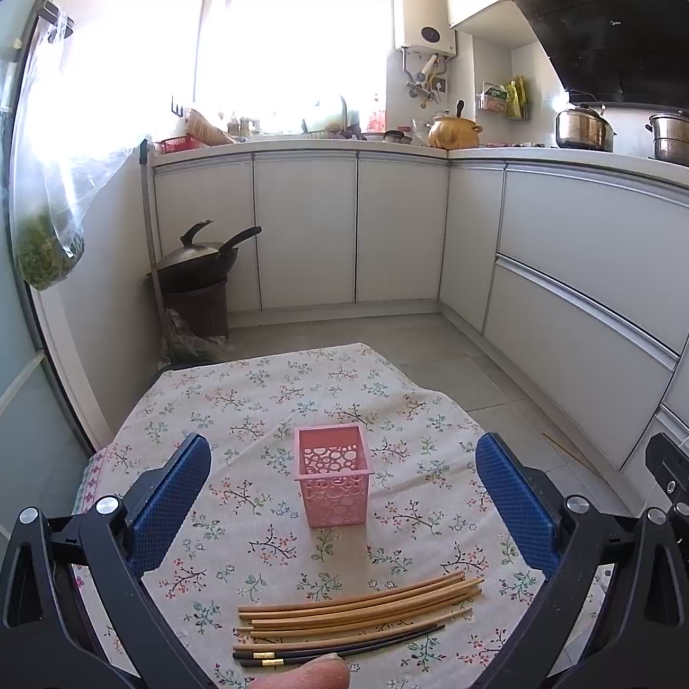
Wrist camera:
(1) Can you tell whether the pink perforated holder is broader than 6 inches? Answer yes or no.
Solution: No
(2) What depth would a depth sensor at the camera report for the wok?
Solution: 35.0 inches
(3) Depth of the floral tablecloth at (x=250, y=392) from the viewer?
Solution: 21.7 inches
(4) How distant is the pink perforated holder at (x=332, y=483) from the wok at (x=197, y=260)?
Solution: 32.6 inches
